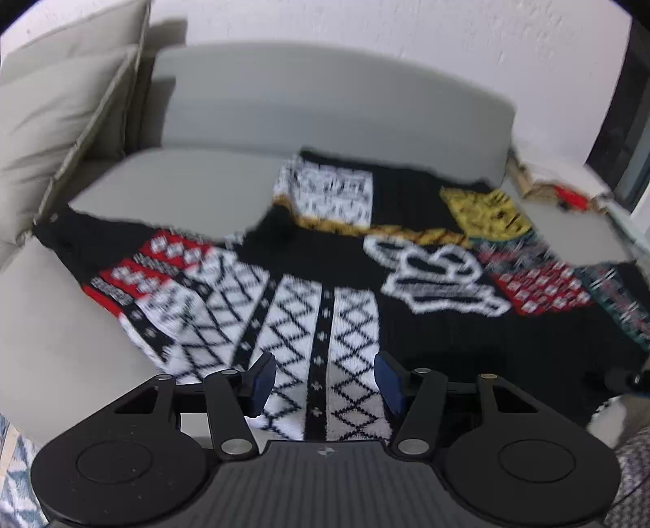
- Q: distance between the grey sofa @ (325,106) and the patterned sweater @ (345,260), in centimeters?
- 37.9 cm
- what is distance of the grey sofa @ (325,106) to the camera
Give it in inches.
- 20.0 in
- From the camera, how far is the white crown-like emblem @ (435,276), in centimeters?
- 31.4 cm
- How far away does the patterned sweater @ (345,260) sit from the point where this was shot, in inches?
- 12.4 in
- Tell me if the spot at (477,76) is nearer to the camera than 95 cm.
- Yes
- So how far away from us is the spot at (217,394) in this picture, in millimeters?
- 85 mm
